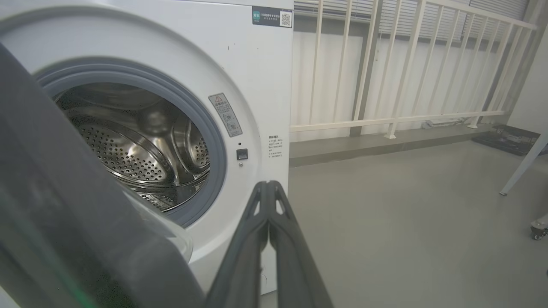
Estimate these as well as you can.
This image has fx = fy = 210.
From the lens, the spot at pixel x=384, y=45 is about 52 inches away.
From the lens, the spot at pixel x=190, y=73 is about 12 inches away.
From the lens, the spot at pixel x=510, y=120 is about 75 inches away.
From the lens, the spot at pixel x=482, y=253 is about 28 inches away.
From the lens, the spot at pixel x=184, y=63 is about 12 inches away.
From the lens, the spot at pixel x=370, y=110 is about 60 inches away.
